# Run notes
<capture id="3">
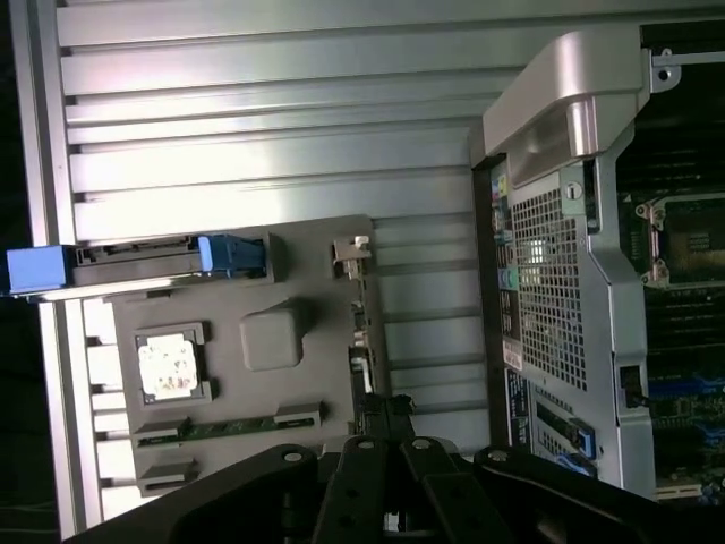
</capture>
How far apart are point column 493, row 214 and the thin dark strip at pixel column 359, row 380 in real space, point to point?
approx. 16.7cm
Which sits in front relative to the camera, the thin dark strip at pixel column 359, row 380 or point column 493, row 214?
the thin dark strip at pixel column 359, row 380
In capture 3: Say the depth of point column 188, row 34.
approx. 36.2cm
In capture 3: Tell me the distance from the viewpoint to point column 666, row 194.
approx. 35.6cm
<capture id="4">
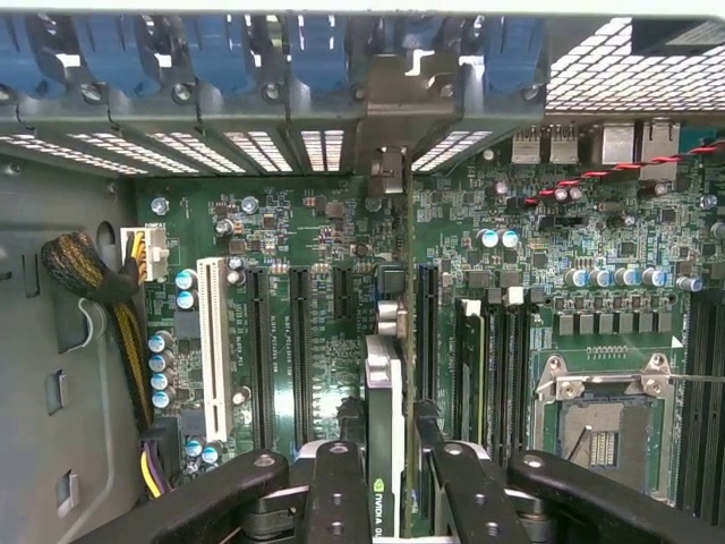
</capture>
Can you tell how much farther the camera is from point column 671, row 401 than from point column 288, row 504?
approx. 13.8cm
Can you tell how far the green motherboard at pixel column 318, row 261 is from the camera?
approx. 21.6cm
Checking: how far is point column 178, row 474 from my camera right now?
approx. 21.3cm
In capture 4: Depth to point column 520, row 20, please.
approx. 8.7cm
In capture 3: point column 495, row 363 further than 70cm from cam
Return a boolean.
false
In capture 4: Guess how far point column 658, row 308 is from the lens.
approx. 22.9cm
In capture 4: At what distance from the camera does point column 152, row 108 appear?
approx. 10.1cm
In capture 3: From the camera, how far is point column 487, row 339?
approx. 36.0cm
